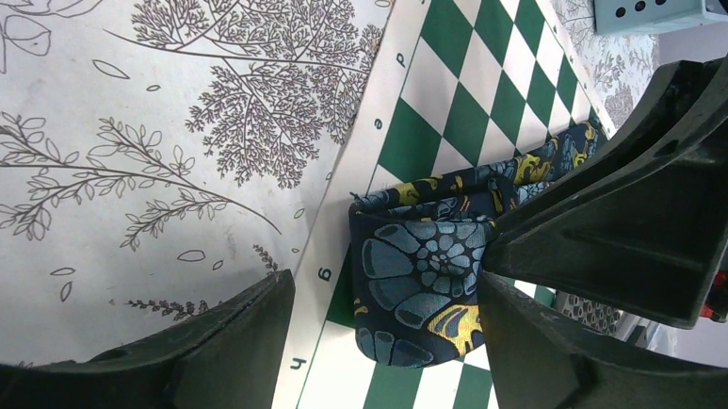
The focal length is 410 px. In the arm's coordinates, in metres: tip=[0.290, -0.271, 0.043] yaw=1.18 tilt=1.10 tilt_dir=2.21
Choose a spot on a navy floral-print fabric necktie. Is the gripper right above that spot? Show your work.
Navy floral-print fabric necktie: at (421, 223)
Where the gripper would land: (383, 281)
Error right in the image ≈ 0.004 m
Error up in the image ≈ 0.021 m
Image right, in the arm's axes = (cos(yaw), sin(yaw)) = (cos(1.18), sin(1.18)) = (0.381, 0.925)
Image up, in the arm's axes = (-sin(yaw), cos(yaw)) = (-0.925, 0.381)
Move = error right * image right + error up * image up = 0.004 * (0.381, 0.925) + 0.021 * (-0.925, 0.381) = (-0.018, 0.012) m
Target = tip + move = (0.290, -0.271) + (-0.018, 0.012) = (0.272, -0.259) m
Distance to move = sqrt((-0.018)^2 + 0.012^2) = 0.022 m
Lined up (within 0.02 m)? 0.022 >= 0.02, so no
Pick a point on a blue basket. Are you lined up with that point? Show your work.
Blue basket: at (649, 23)
Where the gripper would land: (383, 281)
Error right in the image ≈ 0.304 m
Error up in the image ≈ 0.203 m
Image right, in the arm's axes = (cos(yaw), sin(yaw)) = (cos(1.18), sin(1.18)) = (0.381, 0.925)
Image up, in the arm's axes = (-sin(yaw), cos(yaw)) = (-0.925, 0.381)
Move = error right * image right + error up * image up = 0.304 * (0.381, 0.925) + 0.203 * (-0.925, 0.381) = (-0.072, 0.359) m
Target = tip + move = (0.290, -0.271) + (-0.072, 0.359) = (0.218, 0.088) m
Distance to move = sqrt((-0.072)^2 + 0.359^2) = 0.366 m
Lined up (within 0.02 m)? 0.366 >= 0.02, so no
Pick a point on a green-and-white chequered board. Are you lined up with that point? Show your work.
Green-and-white chequered board: at (479, 87)
Where the gripper would land: (383, 281)
Error right in the image ≈ 0.108 m
Error up in the image ≈ 0.107 m
Image right, in the arm's axes = (cos(yaw), sin(yaw)) = (cos(1.18), sin(1.18)) = (0.381, 0.925)
Image up, in the arm's axes = (-sin(yaw), cos(yaw)) = (-0.925, 0.381)
Move = error right * image right + error up * image up = 0.108 * (0.381, 0.925) + 0.107 * (-0.925, 0.381) = (-0.058, 0.141) m
Target = tip + move = (0.290, -0.271) + (-0.058, 0.141) = (0.232, -0.130) m
Distance to move = sqrt((-0.058)^2 + 0.141^2) = 0.152 m
Lined up (within 0.02 m)? 0.152 >= 0.02, so no
